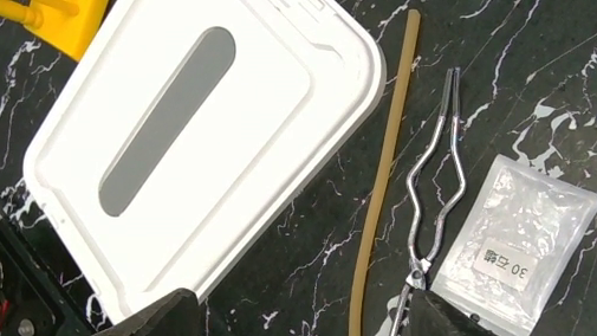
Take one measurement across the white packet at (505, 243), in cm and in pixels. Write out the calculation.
Actual size: about 5.7 cm
Edge pixels: (465, 222), (562, 272)
Size in the image = sqrt((562 - 465)^2 + (272 - 222)^2) = 109 px
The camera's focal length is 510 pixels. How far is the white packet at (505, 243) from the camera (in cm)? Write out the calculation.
Distance = focal length * actual size / size in the image = 510 * 5.7 / 109 = 26.7 cm
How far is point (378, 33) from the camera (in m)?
0.32
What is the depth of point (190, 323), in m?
0.14
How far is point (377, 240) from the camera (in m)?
0.32
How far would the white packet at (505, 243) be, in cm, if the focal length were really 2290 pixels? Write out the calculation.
Distance = focal length * actual size / size in the image = 2290 * 5.7 / 109 = 119.8 cm
